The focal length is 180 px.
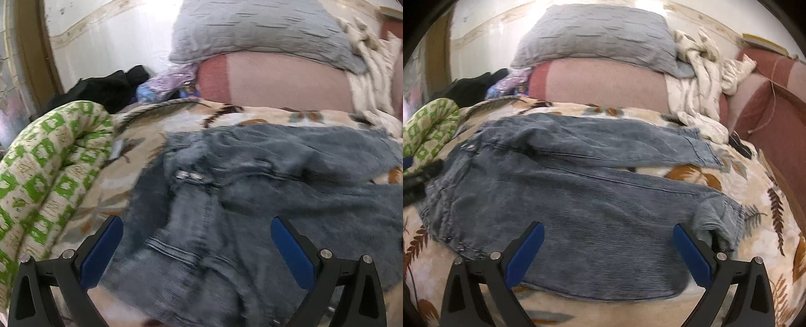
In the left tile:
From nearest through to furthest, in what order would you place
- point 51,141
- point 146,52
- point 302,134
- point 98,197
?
point 51,141 → point 98,197 → point 302,134 → point 146,52

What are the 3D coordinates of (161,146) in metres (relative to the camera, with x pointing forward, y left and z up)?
(0.377, 0.088, 0.037)

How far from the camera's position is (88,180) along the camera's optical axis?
0.288m

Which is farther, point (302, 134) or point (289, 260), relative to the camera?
point (302, 134)

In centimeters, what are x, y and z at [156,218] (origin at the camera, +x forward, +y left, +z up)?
(22.1, 6.1, -7.3)

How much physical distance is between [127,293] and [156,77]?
0.596 metres

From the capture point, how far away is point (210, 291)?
0.126 meters

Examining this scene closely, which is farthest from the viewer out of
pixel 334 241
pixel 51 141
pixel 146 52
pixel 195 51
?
pixel 146 52

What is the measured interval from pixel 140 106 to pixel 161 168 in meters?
0.267

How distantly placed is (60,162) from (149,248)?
22.7 cm

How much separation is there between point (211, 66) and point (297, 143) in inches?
14.83

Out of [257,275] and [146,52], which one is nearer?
[257,275]

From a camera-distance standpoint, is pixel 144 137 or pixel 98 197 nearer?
pixel 98 197

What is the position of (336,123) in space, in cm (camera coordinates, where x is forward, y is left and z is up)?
(38.2, -39.0, 11.6)

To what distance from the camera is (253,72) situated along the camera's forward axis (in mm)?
444

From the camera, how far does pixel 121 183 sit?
293 millimetres

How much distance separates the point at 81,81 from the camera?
460mm

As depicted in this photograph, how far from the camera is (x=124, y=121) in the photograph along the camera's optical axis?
0.423 m

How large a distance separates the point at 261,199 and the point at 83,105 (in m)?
0.365

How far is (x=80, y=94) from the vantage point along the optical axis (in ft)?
1.273

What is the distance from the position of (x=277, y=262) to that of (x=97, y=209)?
0.273 meters

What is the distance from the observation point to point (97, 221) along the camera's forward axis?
0.229 metres

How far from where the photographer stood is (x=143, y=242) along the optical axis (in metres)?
0.187
